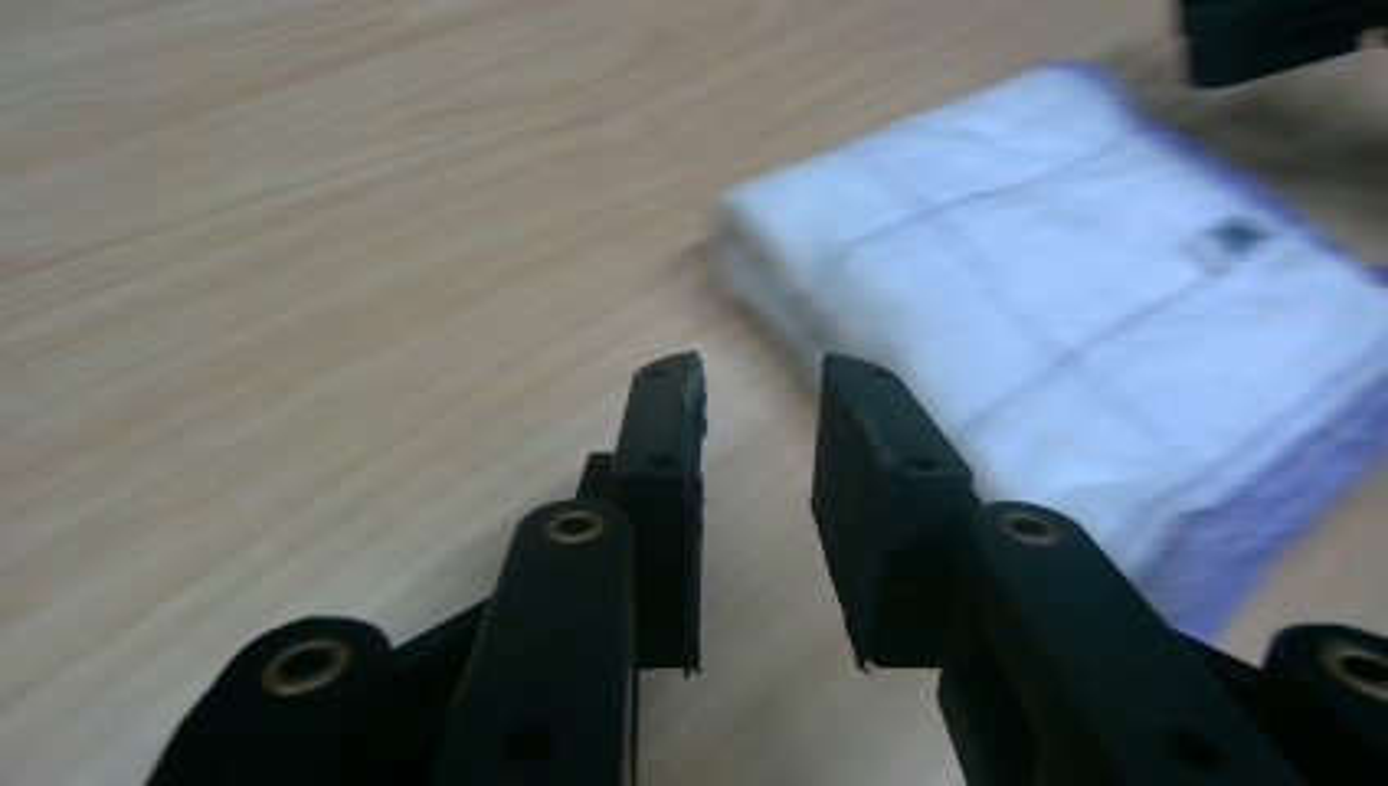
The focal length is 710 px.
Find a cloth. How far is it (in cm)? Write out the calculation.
Location: (1121, 319)
Opposite edges: (853, 141), (1330, 497)
Apparent size = √((1330 − 853)² + (497 − 141)²) = 595 px
Physical size ≈ 13.4 cm
Depth = focal length × physical size / apparent size = 710 × 13.4 / 595 = 16.0 cm
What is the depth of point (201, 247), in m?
0.176
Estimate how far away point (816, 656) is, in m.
0.129
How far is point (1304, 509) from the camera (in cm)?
15.2
